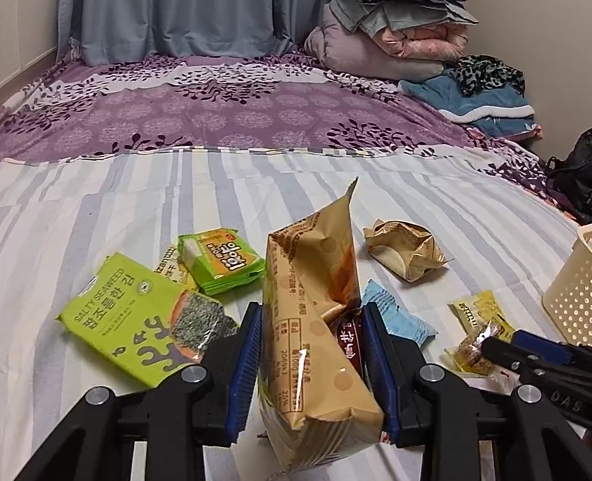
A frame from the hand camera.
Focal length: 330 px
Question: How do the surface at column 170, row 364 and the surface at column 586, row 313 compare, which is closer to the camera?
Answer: The surface at column 170, row 364

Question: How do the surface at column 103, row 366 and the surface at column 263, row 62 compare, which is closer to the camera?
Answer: The surface at column 103, row 366

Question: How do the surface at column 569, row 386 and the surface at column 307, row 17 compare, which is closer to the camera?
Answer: The surface at column 569, row 386

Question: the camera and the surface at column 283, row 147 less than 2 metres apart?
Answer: Yes

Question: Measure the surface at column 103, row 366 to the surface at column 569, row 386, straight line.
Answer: About 0.313 metres

